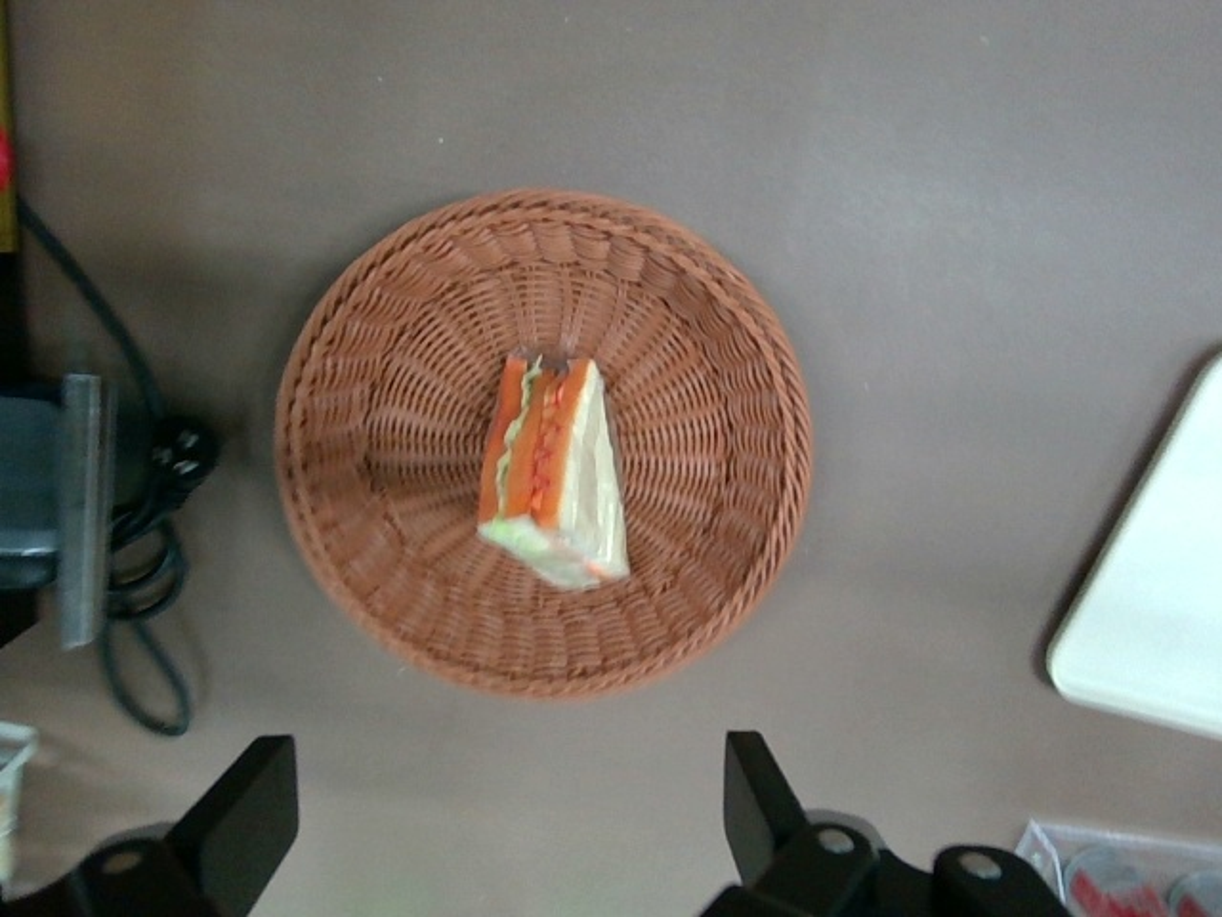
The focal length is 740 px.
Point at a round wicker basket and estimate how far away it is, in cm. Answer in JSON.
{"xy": [365, 365], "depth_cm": 41.8}
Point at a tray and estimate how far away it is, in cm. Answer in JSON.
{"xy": [1154, 612], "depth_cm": 51.4}
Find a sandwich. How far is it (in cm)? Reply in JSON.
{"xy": [554, 470], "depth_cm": 35.0}
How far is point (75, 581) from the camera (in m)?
0.379
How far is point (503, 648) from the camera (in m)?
0.459
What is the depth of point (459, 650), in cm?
44.9
